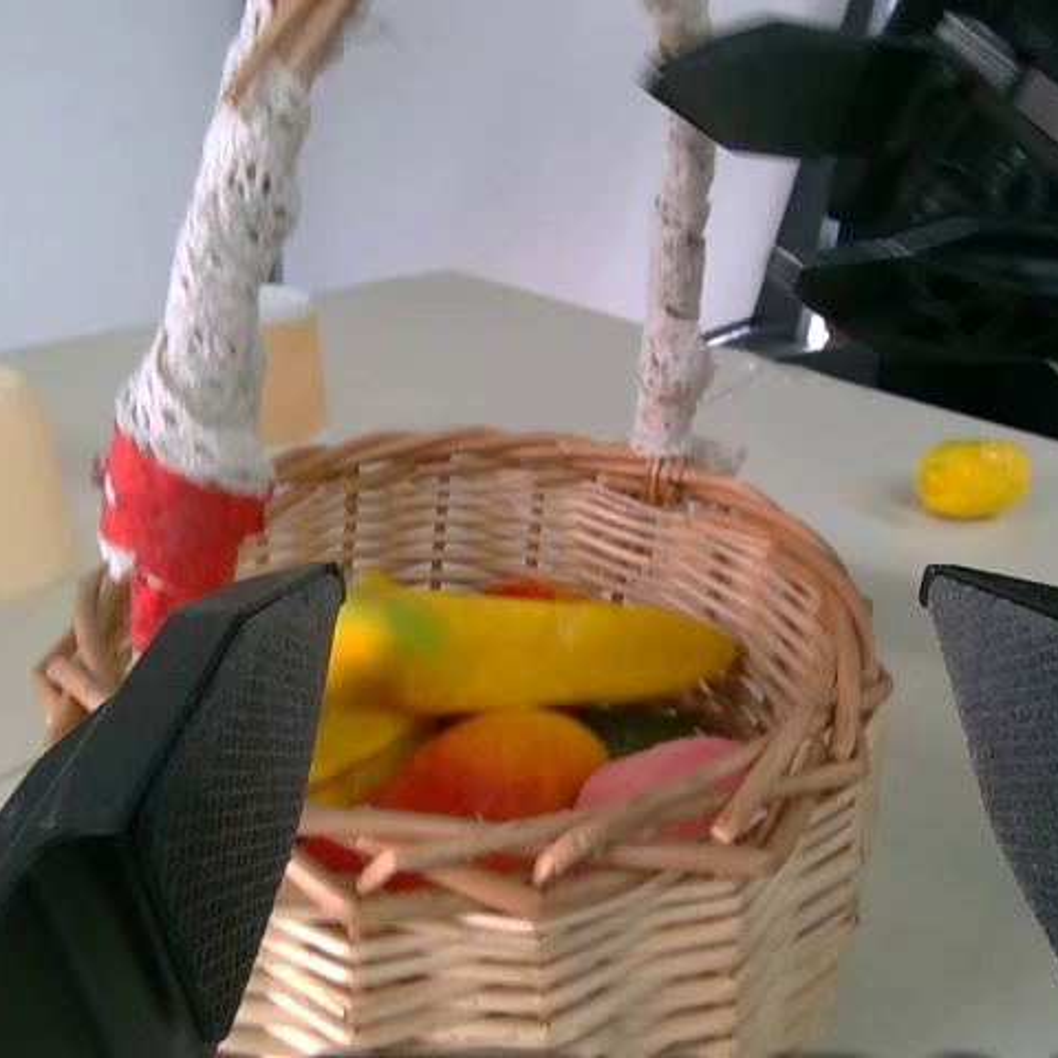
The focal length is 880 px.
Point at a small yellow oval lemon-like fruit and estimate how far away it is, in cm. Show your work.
Position in the image: (968, 479)
Edge pixels: (918, 480), (1028, 480)
Size in the image = 1028 - 918 = 110 px
True size ≈ 6.4 cm
Distance from the camera = focal length * true size / size in the image = 880 * 6.4 / 110 = 51.2 cm
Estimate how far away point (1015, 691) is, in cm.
8.4
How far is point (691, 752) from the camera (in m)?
0.218
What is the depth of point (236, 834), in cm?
7.2
